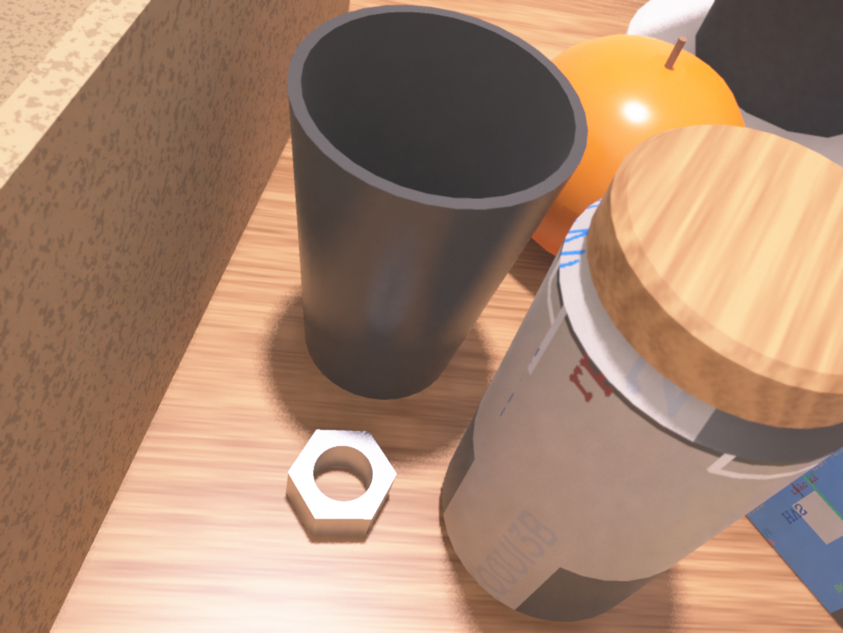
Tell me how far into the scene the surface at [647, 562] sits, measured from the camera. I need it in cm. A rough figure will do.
17 centimeters
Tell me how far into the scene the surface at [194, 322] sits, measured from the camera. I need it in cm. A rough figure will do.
24 centimeters
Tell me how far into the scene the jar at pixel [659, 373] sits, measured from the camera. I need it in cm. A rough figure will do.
12 centimeters
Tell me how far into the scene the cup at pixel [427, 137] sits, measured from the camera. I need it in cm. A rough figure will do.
22 centimeters
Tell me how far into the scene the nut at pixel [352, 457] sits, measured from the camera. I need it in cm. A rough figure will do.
22 centimeters
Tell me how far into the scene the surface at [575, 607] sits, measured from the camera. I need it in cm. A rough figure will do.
19 centimeters
